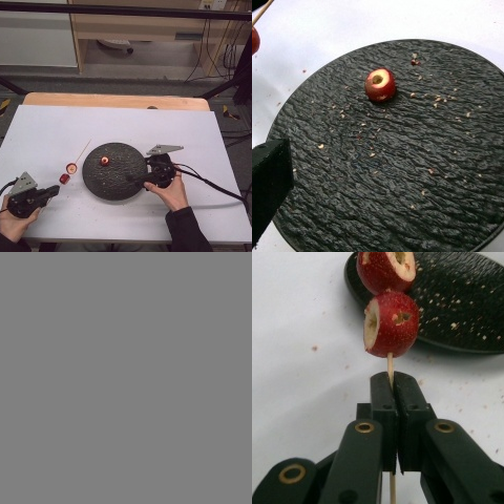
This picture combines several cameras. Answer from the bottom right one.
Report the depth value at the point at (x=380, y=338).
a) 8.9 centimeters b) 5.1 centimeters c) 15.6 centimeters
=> a
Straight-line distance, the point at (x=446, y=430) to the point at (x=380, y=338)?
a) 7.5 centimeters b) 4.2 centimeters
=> b
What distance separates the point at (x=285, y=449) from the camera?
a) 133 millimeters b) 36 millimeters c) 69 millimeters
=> a
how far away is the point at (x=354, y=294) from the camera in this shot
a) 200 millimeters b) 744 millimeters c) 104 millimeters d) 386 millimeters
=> a
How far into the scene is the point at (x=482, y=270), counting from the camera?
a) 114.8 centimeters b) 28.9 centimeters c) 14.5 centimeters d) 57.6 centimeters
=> b
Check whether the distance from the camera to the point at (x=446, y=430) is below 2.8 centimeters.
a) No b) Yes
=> a
